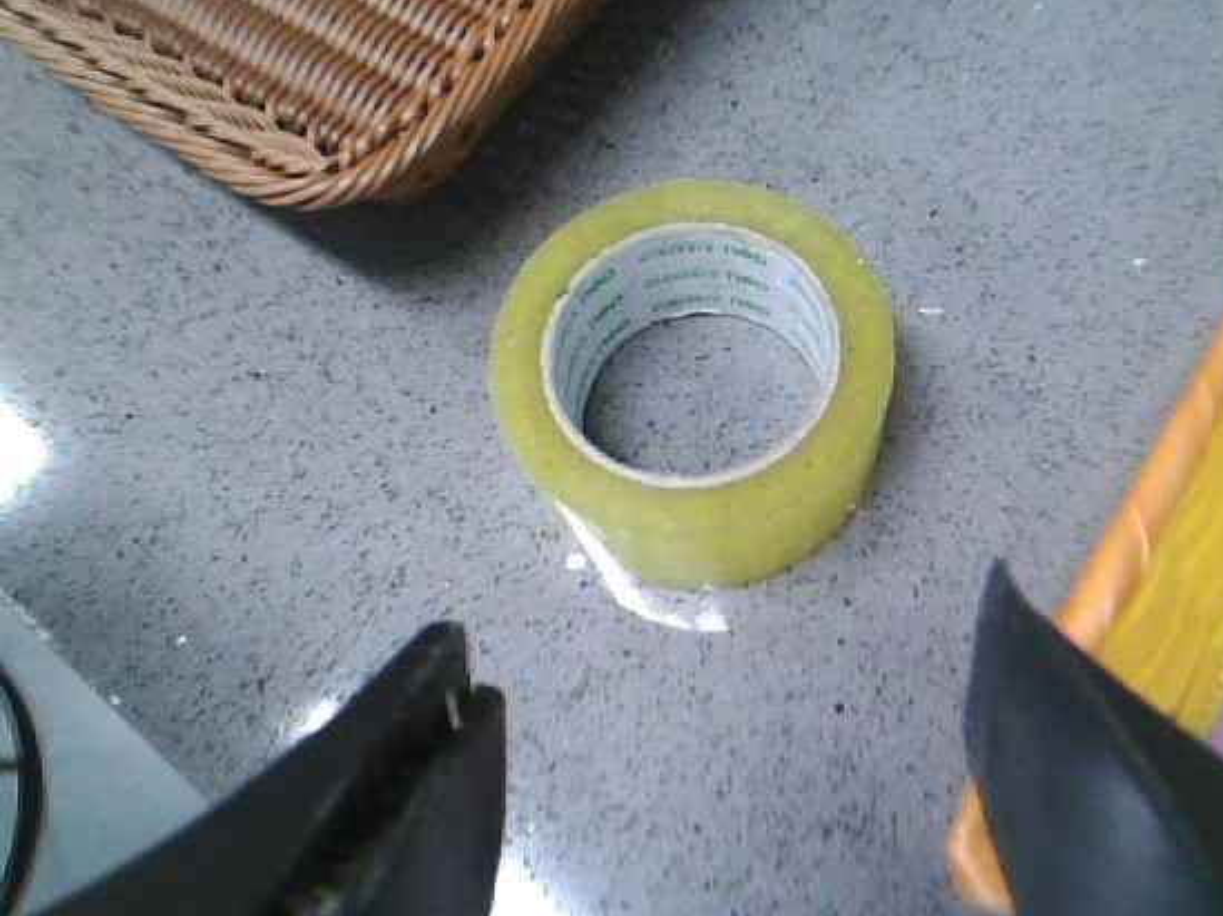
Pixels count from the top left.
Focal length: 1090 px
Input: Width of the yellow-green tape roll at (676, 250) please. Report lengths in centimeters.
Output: 11.5 cm.
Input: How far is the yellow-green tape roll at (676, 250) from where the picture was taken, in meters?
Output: 0.324 m.
